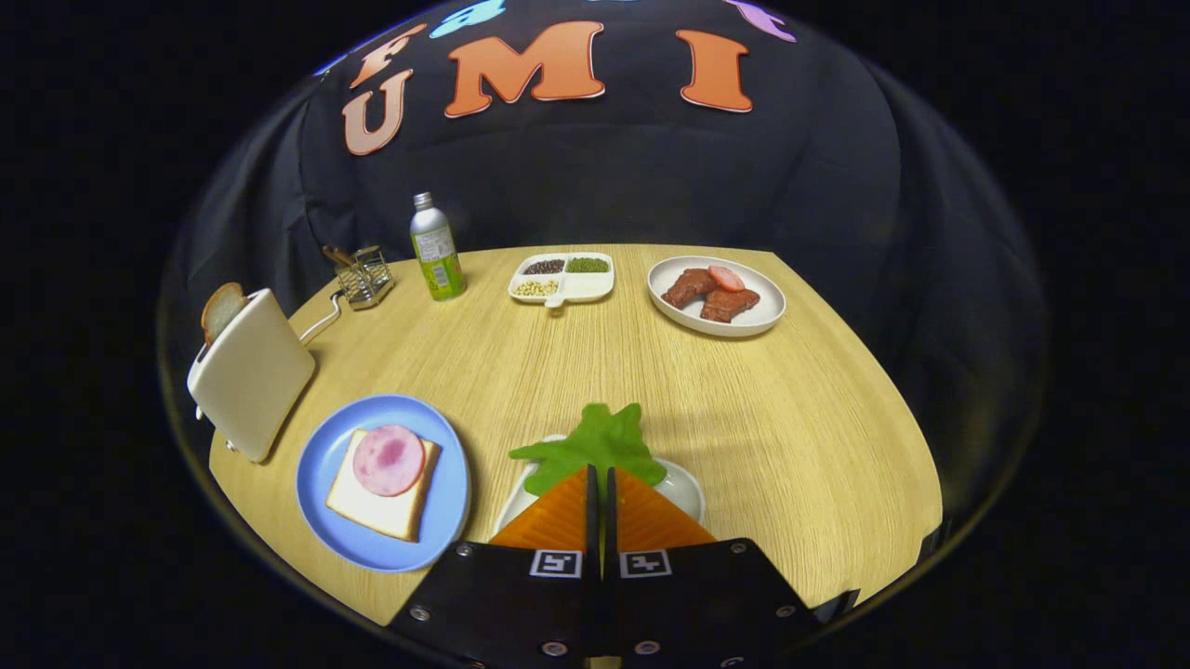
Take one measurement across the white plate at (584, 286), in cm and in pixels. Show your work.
Real size ≈ 16.6 cm
Edge pixels: (509, 282), (614, 277)
Size in pixels = √((614 − 509)² + (282 − 277)²) = 105 px
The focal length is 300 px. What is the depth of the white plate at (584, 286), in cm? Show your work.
Distance = focal length × real size ÷ size in pixels = 300 × 16.6 ÷ 105 = 47.4 cm
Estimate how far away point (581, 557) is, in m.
0.065
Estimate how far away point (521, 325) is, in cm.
39.1
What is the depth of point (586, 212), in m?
0.620
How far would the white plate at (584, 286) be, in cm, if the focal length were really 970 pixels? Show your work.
Distance = focal length × real size ÷ size in pixels = 970 × 16.6 ÷ 105 = 153.4 cm
